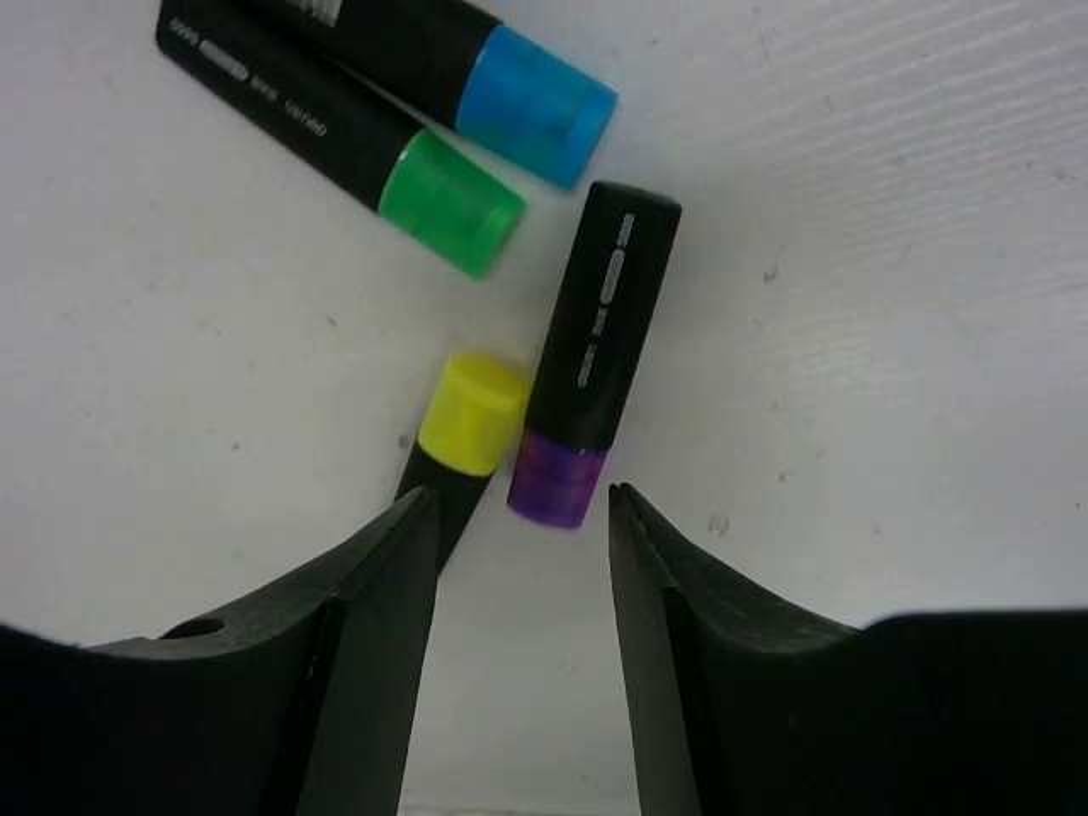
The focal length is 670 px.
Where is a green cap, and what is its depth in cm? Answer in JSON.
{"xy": [439, 196], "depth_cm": 17.1}
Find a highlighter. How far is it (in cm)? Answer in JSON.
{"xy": [609, 289], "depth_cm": 17.5}
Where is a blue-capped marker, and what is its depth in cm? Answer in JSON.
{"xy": [439, 55], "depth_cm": 15.4}
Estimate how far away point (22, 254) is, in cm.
23.0
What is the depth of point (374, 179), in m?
0.171
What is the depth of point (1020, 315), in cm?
16.5
